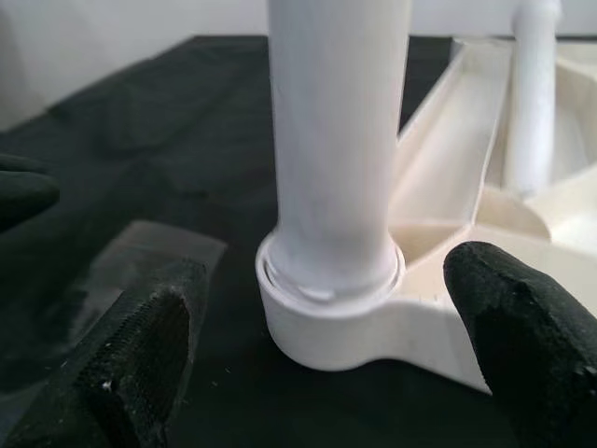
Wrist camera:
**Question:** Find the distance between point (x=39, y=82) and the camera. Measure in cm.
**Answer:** Approximately 83.8 cm.

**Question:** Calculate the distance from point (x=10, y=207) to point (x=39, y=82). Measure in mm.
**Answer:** It's about 848 mm.

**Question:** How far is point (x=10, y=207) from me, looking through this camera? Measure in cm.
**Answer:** Around 18.2 cm.

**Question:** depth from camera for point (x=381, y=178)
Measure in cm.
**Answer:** 10.4 cm from the camera.

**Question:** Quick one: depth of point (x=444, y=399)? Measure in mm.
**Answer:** Maybe 132 mm.

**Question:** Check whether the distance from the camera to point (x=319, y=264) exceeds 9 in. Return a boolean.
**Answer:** false

